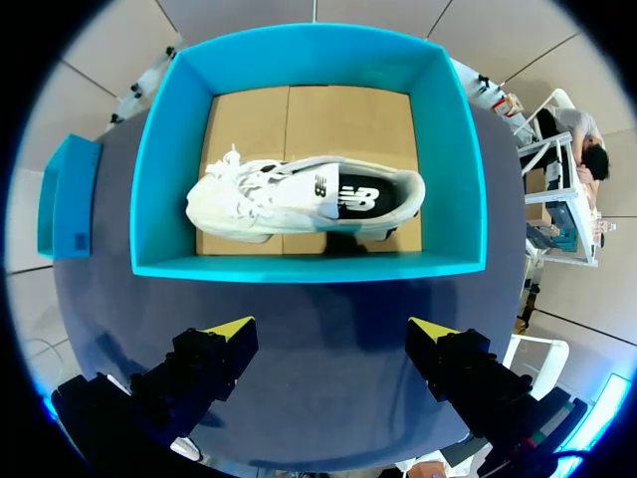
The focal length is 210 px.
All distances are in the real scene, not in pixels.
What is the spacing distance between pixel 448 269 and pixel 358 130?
24.2 cm

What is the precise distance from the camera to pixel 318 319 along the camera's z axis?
303 millimetres

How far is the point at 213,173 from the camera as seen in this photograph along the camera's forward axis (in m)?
0.200

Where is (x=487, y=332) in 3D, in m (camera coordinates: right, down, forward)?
(0.335, 0.188, 0.333)

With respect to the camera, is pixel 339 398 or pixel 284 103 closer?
pixel 284 103

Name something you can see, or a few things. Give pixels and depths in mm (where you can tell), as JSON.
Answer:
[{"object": "teal shoebox", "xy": [299, 56]}, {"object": "white sneaker", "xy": [289, 199], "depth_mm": 191}]

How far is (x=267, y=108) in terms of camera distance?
0.909 ft

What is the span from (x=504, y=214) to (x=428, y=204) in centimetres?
21.5

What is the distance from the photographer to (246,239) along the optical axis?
0.233m

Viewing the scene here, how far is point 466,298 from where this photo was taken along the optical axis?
32.2 centimetres

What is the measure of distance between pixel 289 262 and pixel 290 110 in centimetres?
24.4

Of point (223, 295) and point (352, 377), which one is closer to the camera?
point (223, 295)

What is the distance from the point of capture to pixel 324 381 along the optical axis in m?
0.311

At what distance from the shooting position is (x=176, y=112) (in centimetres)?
18.1

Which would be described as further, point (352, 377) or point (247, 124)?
point (352, 377)

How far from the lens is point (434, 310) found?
1.041 feet

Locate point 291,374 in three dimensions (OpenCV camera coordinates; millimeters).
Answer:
(-70, 223, 306)

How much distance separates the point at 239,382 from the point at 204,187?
13.30 inches
